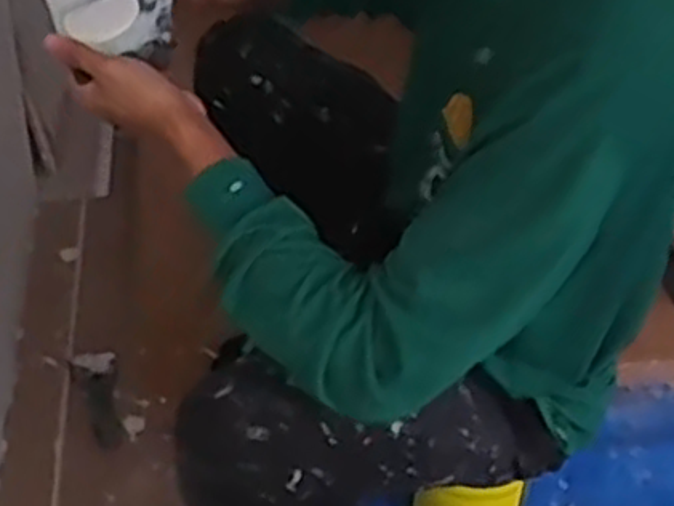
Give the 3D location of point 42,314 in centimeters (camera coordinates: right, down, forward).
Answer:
(-45.9, 9.6, 162.9)

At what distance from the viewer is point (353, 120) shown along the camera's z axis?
123.4 cm

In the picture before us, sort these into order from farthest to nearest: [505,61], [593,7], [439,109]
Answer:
[439,109]
[505,61]
[593,7]

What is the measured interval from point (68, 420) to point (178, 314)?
213 millimetres

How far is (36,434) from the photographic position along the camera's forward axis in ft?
4.760

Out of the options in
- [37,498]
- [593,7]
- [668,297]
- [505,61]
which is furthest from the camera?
[668,297]

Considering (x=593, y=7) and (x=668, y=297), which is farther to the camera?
(x=668, y=297)

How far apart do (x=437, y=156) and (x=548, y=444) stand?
340mm

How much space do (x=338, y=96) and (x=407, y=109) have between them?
0.293m

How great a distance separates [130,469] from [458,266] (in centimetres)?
78.8

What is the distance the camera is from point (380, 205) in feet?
3.430

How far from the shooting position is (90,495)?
136.7 centimetres

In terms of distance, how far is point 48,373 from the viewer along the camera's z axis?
154.7 cm

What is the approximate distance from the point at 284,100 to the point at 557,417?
1.479 feet

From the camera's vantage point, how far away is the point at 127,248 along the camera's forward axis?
5.333 feet

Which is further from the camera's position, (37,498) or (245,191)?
(37,498)

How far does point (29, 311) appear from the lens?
1.630 meters

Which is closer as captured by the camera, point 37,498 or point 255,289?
point 255,289

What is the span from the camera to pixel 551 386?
40.42 inches

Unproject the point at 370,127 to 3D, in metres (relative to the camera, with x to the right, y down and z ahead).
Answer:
(0.039, -0.147, 1.237)

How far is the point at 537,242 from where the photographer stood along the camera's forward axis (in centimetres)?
83.9

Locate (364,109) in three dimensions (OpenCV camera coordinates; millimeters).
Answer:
(32, -169, 1251)

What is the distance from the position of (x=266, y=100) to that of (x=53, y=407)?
591 millimetres
